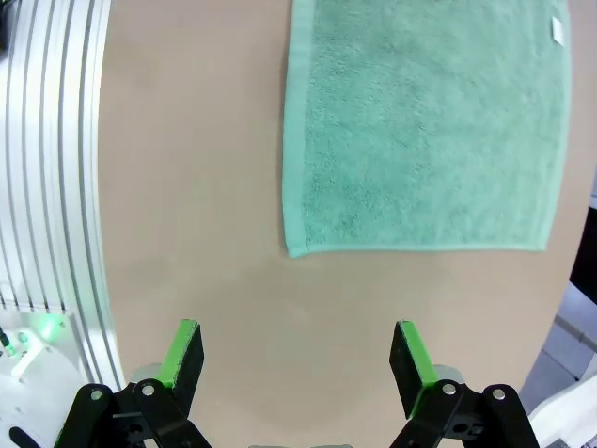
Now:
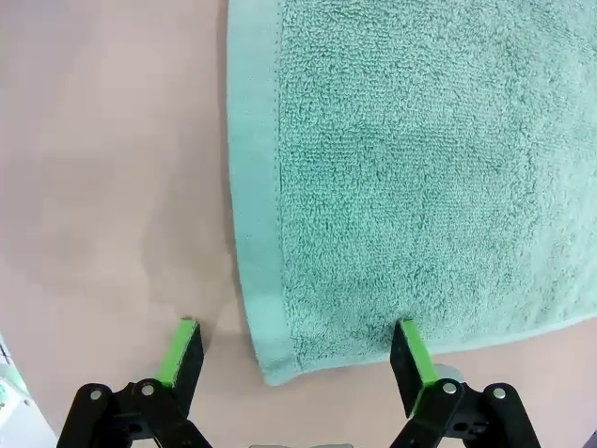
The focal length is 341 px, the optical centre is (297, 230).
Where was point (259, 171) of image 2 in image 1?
[296, 140]
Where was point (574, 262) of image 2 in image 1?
[463, 202]
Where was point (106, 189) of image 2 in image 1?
[219, 142]
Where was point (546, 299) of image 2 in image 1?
[447, 223]
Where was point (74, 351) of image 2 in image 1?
[170, 243]
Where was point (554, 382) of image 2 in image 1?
[469, 294]
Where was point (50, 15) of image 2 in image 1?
[191, 47]
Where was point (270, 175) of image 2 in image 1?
[301, 142]
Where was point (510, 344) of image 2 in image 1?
[427, 251]
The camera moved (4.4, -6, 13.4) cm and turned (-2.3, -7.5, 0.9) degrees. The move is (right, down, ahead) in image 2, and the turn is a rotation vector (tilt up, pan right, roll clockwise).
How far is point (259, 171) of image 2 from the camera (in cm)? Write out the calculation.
Match in image 1: (296, 140)
Lens distortion: small
With the camera's turn undone = (296, 140) rotated by (2.3, 7.5, -0.9) degrees = (340, 124)
Parallax in x = 340 - 259 = 81 px
Pixels from centre = 340 - 297 = 43 px
Depth = (focal length · move right - pixels from centre · move ahead) / parallax = (341 · 4.4 - 43 · 13.4) / 81 = (1500.4 - 576.2) / 81 = 924.2 / 81 = 11.4 cm
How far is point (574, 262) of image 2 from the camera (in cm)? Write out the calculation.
Match in image 1: (463, 202)
Lens distortion: too large to triangulate
Estimated depth ≈ 14.5 cm
